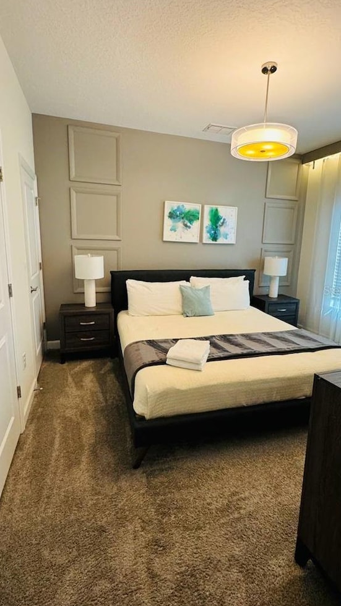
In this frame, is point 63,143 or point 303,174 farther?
point 303,174

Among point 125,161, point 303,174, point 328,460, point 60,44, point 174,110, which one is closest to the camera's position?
point 328,460

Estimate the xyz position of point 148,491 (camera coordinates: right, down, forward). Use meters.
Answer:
(-0.13, 1.11, 1.73)

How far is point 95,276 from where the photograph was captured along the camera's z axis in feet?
10.8

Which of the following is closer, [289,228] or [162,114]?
[162,114]

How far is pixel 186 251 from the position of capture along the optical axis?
13.4 feet

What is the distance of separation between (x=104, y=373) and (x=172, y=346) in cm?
121

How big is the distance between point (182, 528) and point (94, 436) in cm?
93

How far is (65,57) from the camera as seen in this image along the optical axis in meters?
2.16

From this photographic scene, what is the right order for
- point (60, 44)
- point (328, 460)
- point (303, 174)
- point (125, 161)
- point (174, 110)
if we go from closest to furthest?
point (328, 460) → point (60, 44) → point (174, 110) → point (125, 161) → point (303, 174)

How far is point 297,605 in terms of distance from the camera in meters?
1.21

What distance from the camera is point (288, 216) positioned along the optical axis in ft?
14.6

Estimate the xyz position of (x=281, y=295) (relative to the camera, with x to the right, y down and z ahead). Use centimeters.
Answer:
(179, -13, 449)

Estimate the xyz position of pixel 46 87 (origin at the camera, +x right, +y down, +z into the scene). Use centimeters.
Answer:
(-117, -204, 260)

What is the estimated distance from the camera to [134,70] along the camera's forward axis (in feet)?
7.51

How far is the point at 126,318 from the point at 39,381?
3.55ft

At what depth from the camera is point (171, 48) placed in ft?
6.56

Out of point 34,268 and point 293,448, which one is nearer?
point 293,448

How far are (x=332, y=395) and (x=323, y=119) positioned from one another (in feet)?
10.8

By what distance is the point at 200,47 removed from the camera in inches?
77.4

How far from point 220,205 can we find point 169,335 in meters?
2.30

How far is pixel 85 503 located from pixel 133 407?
1.82 ft

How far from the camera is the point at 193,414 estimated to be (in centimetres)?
191
